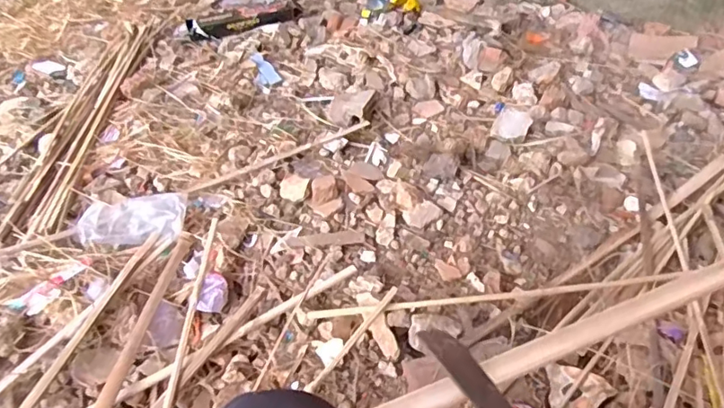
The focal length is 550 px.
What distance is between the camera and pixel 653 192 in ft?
4.09

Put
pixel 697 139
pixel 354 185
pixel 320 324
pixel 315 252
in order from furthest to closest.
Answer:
pixel 697 139
pixel 354 185
pixel 315 252
pixel 320 324

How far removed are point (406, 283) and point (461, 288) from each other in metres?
0.11

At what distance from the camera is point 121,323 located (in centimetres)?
98.1

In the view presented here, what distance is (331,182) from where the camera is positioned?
123.2 cm

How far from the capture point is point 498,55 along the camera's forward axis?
1.61 m

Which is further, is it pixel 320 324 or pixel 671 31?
pixel 671 31

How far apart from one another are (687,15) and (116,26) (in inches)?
73.82

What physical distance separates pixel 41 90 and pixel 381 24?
1046mm

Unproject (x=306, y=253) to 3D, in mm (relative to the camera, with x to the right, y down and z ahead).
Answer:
(-112, 101, 1119)

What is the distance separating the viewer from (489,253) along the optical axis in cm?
116.4

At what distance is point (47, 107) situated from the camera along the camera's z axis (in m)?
1.50

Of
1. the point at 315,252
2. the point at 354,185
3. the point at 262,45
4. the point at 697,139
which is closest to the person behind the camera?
the point at 315,252

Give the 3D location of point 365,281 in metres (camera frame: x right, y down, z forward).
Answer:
(0.006, 0.150, 1.064)

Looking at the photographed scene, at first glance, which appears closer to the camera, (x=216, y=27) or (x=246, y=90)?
(x=246, y=90)

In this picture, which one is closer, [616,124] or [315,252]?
[315,252]

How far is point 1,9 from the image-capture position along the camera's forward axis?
1.86 metres

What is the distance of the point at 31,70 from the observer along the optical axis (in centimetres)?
162.4

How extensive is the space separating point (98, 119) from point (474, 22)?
120.3 cm

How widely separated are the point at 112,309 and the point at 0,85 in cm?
99.2

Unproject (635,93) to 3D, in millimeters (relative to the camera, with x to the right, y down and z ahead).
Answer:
(809, -328, 1632)

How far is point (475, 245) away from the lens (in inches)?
46.20

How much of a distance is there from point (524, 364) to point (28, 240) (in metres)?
1.01
